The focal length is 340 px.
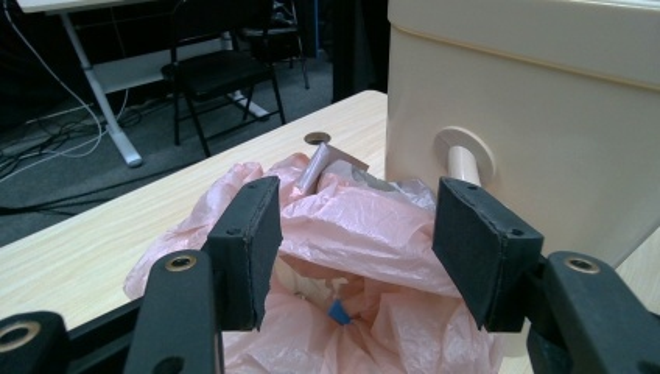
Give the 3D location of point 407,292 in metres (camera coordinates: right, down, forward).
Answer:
(0.043, 0.058, 0.186)

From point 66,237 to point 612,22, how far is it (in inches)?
22.14

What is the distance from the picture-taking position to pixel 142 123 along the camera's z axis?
2013 millimetres

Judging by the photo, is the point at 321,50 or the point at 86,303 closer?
the point at 86,303

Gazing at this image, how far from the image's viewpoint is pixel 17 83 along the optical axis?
5.560 ft

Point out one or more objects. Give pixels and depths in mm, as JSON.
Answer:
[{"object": "white peg", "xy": [466, 161], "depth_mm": 169}, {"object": "bag", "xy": [374, 211], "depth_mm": 165}]

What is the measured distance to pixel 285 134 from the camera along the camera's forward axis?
647 millimetres

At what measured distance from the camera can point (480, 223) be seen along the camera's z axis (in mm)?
78

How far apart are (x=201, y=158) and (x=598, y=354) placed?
1817mm

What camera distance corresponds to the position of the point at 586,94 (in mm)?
129

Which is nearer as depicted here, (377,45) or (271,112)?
(377,45)

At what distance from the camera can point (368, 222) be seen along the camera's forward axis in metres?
0.16

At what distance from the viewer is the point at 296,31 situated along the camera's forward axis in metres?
2.20

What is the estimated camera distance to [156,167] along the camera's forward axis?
166.1 cm

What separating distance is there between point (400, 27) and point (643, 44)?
0.10m

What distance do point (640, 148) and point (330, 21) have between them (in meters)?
2.78

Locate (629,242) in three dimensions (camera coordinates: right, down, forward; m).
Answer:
(0.139, 0.025, 0.155)

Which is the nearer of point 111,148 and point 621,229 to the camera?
point 621,229
